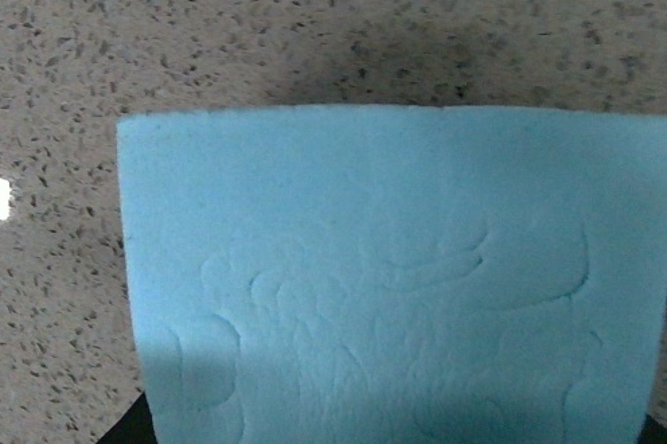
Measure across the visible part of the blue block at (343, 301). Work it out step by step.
Real size ≈ 5.7 cm
Edges: (129, 301), (666, 301)
Size in the image = 666 − 129 = 537 px
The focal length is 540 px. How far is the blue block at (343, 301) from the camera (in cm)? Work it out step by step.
Depth = focal length × real size ÷ size in the image = 540 × 5.7 ÷ 537 = 5.7 cm
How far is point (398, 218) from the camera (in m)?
0.055
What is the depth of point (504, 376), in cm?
5.7
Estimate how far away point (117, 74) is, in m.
0.135
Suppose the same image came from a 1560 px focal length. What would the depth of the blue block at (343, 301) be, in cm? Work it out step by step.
Depth = focal length × real size ÷ size in the image = 1560 × 5.7 ÷ 537 = 16.6 cm
